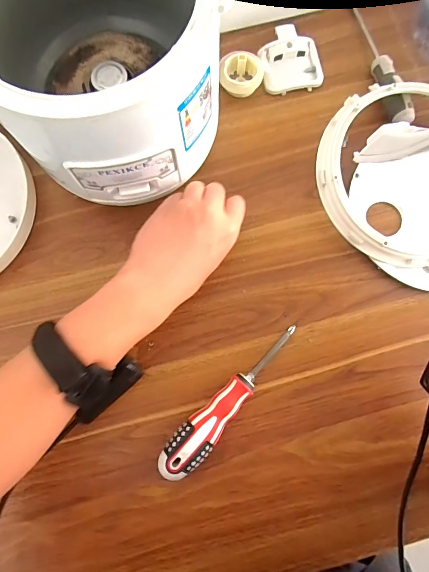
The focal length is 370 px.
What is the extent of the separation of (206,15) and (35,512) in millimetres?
456

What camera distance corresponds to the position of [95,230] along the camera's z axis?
0.410 meters

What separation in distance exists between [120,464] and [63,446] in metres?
0.060

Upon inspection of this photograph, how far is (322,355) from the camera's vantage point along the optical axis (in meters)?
0.384

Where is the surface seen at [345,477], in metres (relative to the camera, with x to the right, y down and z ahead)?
(0.130, 0.189, 0.366)

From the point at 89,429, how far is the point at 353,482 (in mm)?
269

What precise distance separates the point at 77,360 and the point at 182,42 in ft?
0.792

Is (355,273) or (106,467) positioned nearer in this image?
(106,467)

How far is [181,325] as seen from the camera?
0.394 metres

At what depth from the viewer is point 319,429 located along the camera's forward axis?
371 millimetres

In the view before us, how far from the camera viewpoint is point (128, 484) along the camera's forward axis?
1.186ft

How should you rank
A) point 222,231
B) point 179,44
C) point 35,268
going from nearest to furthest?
point 179,44 → point 222,231 → point 35,268

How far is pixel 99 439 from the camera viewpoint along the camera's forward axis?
1.224 feet

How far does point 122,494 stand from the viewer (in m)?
0.360

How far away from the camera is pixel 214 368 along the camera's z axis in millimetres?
383

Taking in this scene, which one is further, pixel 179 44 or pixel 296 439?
pixel 296 439

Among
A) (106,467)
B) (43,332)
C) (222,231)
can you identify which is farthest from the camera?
(106,467)

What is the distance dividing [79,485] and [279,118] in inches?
17.97

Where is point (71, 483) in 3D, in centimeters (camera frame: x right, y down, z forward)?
(-14.1, 19.5, 36.4)

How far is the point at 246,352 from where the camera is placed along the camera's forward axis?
1.264 ft

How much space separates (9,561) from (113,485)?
0.381ft

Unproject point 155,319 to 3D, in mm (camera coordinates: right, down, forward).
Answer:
(-51, 29, 316)

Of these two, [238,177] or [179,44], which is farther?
[238,177]
